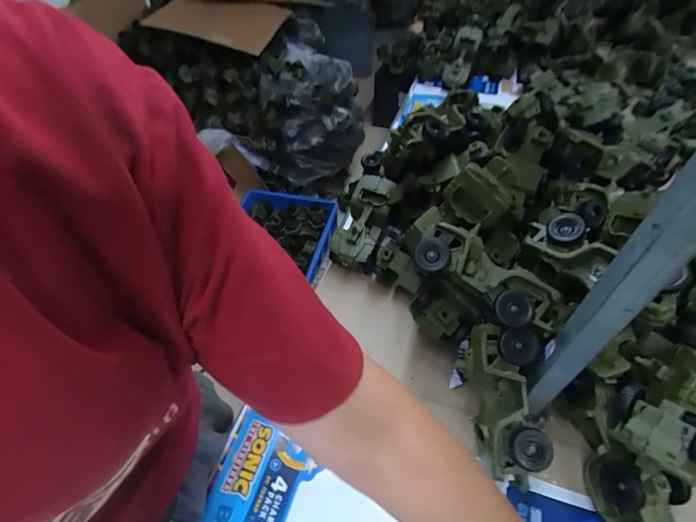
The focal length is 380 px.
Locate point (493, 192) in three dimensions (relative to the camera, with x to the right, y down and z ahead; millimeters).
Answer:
(184, -87, 476)

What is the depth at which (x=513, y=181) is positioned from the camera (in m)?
0.509

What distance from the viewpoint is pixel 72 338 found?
15.0 cm

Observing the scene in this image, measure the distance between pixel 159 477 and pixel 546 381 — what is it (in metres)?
0.409

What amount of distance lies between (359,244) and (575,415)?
39.2 cm

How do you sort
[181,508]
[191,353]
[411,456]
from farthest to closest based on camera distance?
1. [181,508]
2. [411,456]
3. [191,353]

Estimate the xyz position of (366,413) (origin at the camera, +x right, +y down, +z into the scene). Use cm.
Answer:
(1.2, 9.5, 23.4)

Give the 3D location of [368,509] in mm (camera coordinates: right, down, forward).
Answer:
(24, 298, 452)

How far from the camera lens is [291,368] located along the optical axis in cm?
20.3

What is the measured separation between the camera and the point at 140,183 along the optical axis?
6.29 inches

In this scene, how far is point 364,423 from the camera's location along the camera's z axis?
0.234m

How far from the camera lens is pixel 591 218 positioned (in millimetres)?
604

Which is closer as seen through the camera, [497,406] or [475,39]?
[497,406]

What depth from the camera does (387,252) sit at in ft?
2.092

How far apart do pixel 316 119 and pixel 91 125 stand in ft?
5.166

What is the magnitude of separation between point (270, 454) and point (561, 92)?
124.0 cm

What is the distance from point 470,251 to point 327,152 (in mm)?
1303

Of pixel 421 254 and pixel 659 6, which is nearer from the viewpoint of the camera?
pixel 421 254

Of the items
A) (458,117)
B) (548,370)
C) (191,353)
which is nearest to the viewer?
(191,353)

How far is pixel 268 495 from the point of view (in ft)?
1.524

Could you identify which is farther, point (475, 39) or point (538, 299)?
point (475, 39)

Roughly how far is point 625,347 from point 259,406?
1.746 feet

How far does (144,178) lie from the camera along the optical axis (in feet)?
0.529
